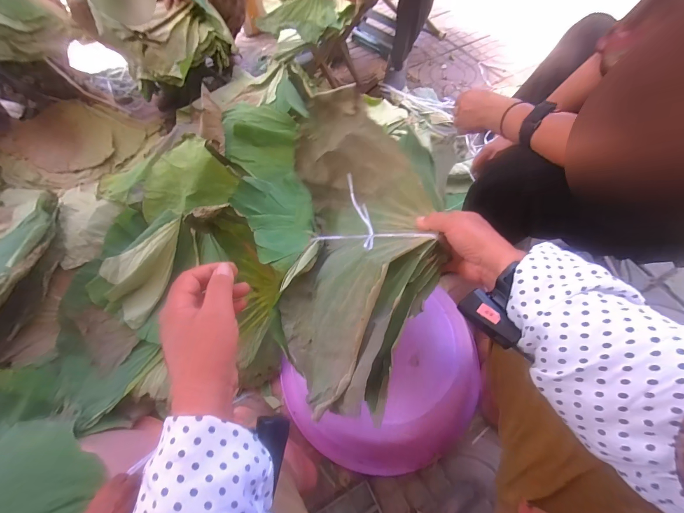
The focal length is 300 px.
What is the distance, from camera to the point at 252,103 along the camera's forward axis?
105.7cm

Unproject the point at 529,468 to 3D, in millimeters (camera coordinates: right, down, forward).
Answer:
(221, 250, 357)

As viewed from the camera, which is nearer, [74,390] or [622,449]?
[622,449]

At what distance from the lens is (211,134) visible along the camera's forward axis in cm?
87.5

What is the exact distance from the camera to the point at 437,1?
1681mm

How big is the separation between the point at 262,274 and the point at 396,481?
22.53 inches

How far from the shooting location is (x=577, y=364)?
0.881 feet

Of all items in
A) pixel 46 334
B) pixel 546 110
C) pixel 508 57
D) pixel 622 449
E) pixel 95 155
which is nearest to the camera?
pixel 622 449

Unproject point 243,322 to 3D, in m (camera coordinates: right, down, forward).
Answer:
(-0.252, 0.171, 0.782)

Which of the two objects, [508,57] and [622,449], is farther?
[508,57]

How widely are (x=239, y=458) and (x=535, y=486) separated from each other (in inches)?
13.30

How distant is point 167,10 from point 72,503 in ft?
4.574

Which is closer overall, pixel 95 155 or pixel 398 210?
pixel 398 210

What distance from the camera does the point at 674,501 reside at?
23.1 cm

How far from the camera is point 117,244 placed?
2.713 ft

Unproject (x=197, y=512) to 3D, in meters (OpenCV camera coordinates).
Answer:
(-0.102, 0.180, 0.214)

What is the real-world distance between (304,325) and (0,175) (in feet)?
4.984

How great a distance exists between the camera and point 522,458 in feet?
1.199

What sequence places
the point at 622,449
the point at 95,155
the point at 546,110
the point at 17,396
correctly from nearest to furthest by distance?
1. the point at 622,449
2. the point at 546,110
3. the point at 17,396
4. the point at 95,155

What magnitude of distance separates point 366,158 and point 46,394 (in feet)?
3.103

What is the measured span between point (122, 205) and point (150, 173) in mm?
116

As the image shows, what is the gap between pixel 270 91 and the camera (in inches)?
40.96

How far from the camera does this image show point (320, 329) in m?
0.487
